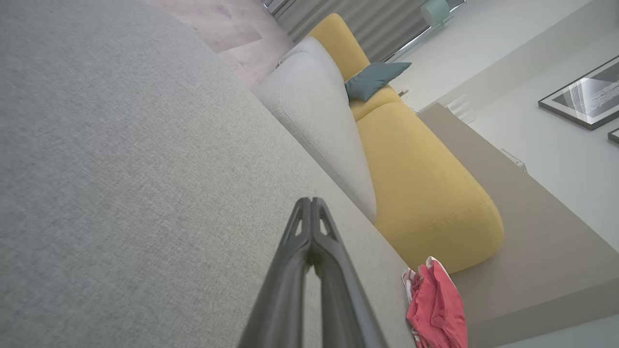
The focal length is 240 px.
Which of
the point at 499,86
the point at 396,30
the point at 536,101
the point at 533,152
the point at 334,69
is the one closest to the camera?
the point at 533,152

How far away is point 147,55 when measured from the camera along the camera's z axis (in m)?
0.252

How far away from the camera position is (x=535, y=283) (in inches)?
27.64

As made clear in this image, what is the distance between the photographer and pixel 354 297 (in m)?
0.060

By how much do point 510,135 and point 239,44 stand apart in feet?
6.166

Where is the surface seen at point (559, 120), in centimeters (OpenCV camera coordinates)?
(147.3, -37.9, 132.1)

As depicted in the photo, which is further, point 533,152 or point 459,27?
point 459,27

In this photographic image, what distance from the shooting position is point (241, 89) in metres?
0.400

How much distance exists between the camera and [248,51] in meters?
1.626

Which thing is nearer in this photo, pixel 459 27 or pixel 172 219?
pixel 172 219

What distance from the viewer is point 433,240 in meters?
0.775

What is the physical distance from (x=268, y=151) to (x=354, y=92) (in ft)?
5.825

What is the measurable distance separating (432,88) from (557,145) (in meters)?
1.007

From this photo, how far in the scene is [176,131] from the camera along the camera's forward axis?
0.737 feet

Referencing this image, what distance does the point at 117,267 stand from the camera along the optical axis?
14.0cm

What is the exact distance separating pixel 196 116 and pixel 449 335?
0.515 m

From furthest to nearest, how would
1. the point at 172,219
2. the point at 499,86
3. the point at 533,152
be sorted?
the point at 499,86 → the point at 533,152 → the point at 172,219

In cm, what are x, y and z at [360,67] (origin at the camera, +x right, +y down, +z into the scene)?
(56.1, -130.2, 260.8)

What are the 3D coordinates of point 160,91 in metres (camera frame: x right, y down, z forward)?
(-0.152, -0.095, 0.238)

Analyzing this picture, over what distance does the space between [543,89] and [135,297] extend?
2.325 metres

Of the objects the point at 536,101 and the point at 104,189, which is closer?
the point at 104,189

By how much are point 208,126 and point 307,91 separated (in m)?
0.620

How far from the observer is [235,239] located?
0.710 feet
